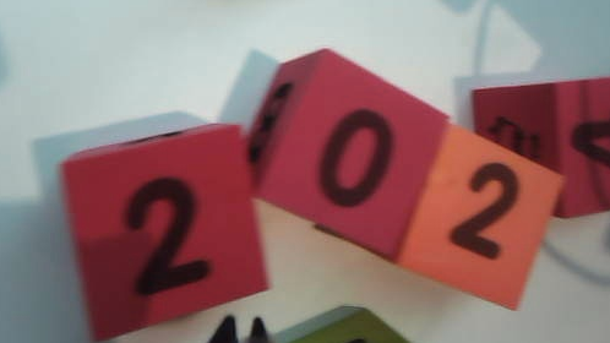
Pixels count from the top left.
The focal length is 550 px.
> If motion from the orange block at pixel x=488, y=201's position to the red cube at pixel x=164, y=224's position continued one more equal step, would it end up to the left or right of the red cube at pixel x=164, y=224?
left
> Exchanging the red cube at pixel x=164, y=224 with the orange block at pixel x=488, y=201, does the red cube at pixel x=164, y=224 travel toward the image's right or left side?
right
